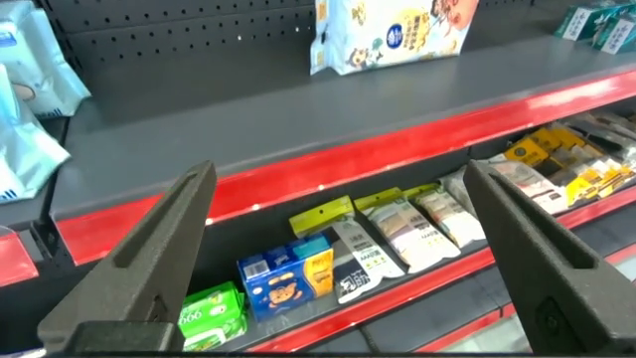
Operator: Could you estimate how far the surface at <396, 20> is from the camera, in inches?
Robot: 16.5
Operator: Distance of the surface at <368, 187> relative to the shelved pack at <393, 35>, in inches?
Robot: 17.9
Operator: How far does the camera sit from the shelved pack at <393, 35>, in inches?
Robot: 17.0
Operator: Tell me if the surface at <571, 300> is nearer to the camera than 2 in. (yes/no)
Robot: no
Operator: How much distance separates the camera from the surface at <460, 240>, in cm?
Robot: 73.7
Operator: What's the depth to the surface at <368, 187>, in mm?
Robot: 835
